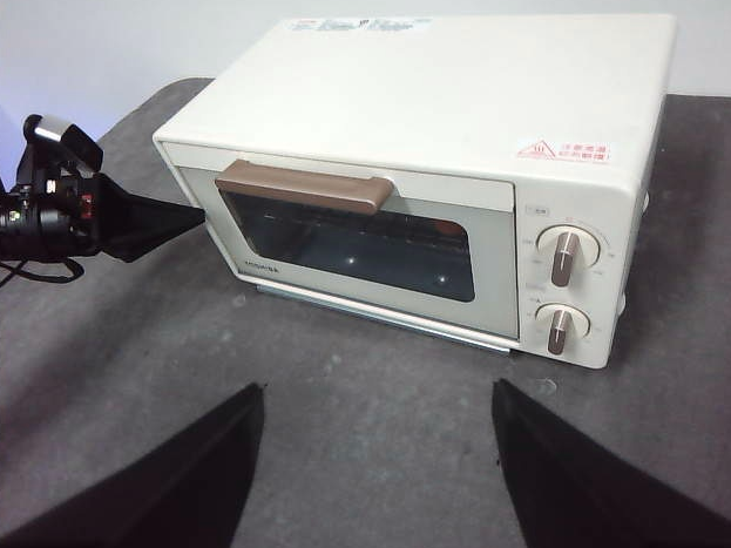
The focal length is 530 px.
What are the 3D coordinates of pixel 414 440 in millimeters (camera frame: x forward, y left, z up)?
(421, -39, -133)

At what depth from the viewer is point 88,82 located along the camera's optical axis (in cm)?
106.5

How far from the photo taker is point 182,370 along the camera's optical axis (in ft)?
1.708

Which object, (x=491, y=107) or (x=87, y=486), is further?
(x=87, y=486)

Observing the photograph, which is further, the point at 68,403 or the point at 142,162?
the point at 142,162

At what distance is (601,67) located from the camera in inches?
14.03

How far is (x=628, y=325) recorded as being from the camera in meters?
0.449

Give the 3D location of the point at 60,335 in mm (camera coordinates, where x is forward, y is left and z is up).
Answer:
(588, 333, -67)

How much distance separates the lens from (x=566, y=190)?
0.961 ft

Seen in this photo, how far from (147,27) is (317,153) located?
727 mm

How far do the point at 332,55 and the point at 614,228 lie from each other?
28.1cm

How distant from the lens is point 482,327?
0.430m

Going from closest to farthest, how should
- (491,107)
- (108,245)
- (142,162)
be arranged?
(491,107) → (108,245) → (142,162)

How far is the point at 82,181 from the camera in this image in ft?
1.438

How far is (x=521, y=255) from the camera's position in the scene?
1.133 ft

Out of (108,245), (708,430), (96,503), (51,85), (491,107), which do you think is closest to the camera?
(96,503)

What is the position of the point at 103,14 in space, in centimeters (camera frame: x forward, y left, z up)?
(92.3, 45.1, 44.8)

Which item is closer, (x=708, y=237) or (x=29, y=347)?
(x=708, y=237)

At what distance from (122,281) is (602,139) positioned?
1.771 feet

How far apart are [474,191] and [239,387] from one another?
0.294 m

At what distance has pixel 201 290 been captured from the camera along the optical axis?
59.1cm

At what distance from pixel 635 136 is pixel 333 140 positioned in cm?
18.9

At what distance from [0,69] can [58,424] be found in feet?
3.226
